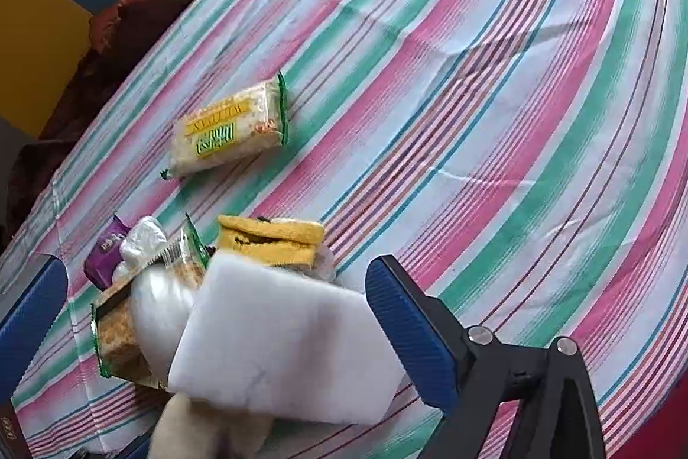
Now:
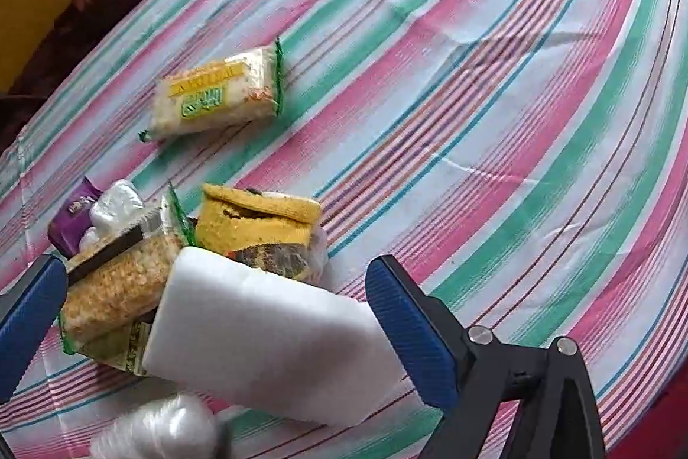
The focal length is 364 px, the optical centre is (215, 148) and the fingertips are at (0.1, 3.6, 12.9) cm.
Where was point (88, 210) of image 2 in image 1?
[119, 246]
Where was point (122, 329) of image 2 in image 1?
[152, 352]
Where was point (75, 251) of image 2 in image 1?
[108, 284]
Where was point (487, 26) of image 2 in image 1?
[477, 32]
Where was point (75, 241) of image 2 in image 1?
[108, 275]
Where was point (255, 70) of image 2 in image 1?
[260, 105]
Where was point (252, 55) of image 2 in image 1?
[257, 90]
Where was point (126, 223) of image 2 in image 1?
[151, 256]
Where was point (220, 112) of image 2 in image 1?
[231, 147]
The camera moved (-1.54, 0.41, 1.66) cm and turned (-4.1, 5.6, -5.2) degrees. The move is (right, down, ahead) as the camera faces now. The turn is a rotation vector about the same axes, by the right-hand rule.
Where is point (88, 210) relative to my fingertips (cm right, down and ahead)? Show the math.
In image 1: (119, 246)
Lens distortion: small
With the camera's turn undone = (119, 246) rotated by (4.1, -5.6, 5.2) degrees = (74, 210)
Disparity in x = 74 - 88 = -14 px
Pixels from centre = 74 - 215 = -141 px
Depth = (focal length · move right - pixels from centre · move ahead) / disparity = (364 · (-1.54) - (-141) · 1.66) / (-14) = (-560.56 - (-234.06)) / (-14) = -326.5 / (-14) = 23.3 cm
Right of the camera ≈ -8.6 cm
Down from the camera ≈ 4.2 cm
From the fingertips = (right, down, depth) - fingertips = (-8.6, 4.2, 23.3) - (0.1, 3.6, 12.9) = (-8.7, 0.6, 10.4) cm
Between the fingers? no
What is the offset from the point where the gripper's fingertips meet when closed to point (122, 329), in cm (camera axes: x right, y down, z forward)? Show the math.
In image 1: (152, 352)
Lens distortion: significant, but it mostly cancels in the depth
With the camera's turn undone = (152, 352) rotated by (4.1, -5.6, 5.2) degrees = (101, 315)
Disparity in x = 101 - 122 = -21 px
Pixels from centre = 101 - 215 = -114 px
Depth = (focal length · move right - pixels from centre · move ahead) / disparity = (364 · (-1.54) - (-114) · 1.66) / (-21) = (-560.56 - (-189.24)) / (-21) = -371.32 / (-21) = 17.7 cm
Right of the camera ≈ -5.1 cm
Down from the camera ≈ 9.9 cm
From the fingertips = (right, down, depth) - fingertips = (-5.1, 9.9, 17.7) - (0.1, 3.6, 12.9) = (-5.2, 6.3, 4.8) cm
Between the fingers? no
